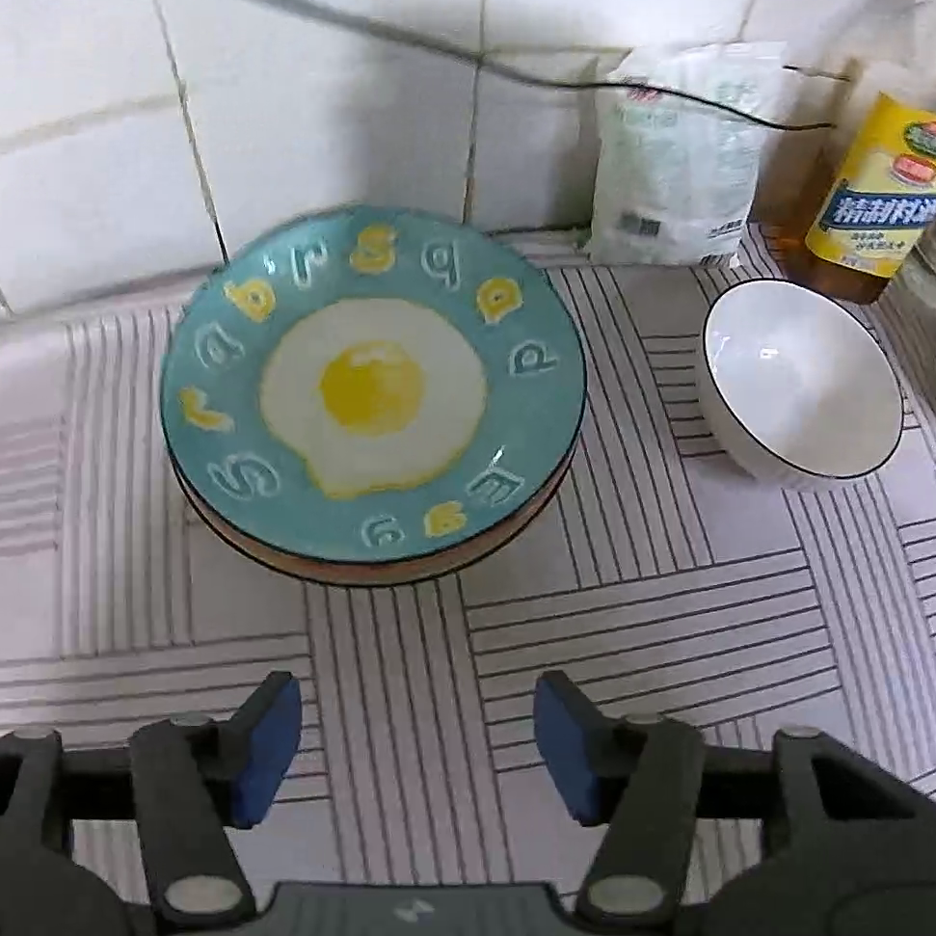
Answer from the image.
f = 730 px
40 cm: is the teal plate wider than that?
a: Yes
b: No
b
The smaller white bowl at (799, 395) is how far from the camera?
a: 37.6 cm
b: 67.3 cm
a
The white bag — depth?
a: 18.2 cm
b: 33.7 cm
b
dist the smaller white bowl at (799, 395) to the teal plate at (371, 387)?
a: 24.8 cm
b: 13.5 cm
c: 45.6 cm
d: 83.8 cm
a
